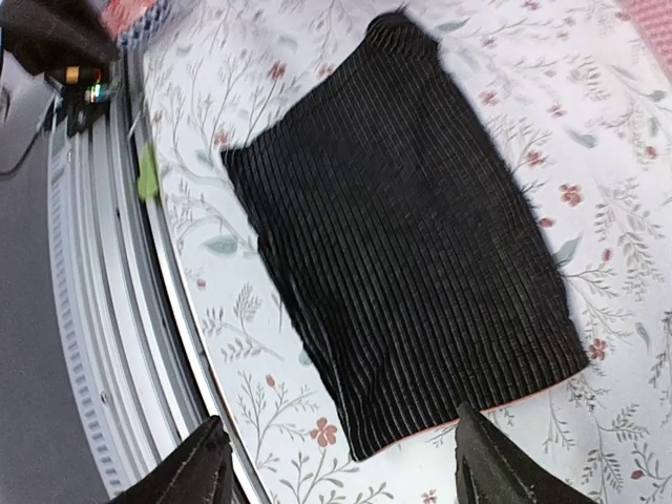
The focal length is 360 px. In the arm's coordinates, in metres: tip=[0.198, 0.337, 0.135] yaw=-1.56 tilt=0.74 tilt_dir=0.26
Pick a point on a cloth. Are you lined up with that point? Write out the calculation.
Cloth: pixel (406, 257)
Going straight down, the gripper lands at: (384, 389)
Offset right in the picture ~ 0.017 m
Offset up in the picture ~ 0.078 m
Picture right, in the arm's axes = (cos(yaw), sin(yaw)) = (cos(-1.56), sin(-1.56)) = (0.011, -1.000)
Picture up, in the arm's axes = (-sin(yaw), cos(yaw)) = (1.000, 0.011)
Move = offset right * picture right + offset up * picture up = 0.017 * (0.011, -1.000) + 0.078 * (1.000, 0.011) = (0.078, -0.016) m
Goal = tip + move = (0.198, 0.337) + (0.078, -0.016) = (0.276, 0.321) m
Length of the move = sqrt(0.078**2 + (-0.016)**2) = 0.080 m
Lined up (within 0.02 m)? 0.080 >= 0.02, so no
